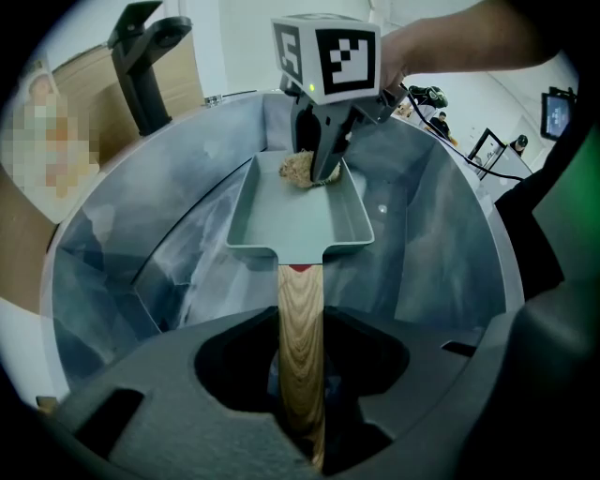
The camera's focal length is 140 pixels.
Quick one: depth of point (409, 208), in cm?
About 20.7 centimeters.
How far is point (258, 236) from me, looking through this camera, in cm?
About 18.1 centimeters.
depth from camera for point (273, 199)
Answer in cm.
About 21.7 centimeters.
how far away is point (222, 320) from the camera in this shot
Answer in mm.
About 65 millimeters.
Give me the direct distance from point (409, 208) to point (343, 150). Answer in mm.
About 157 millimeters.
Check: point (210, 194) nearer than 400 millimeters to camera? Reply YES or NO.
YES.
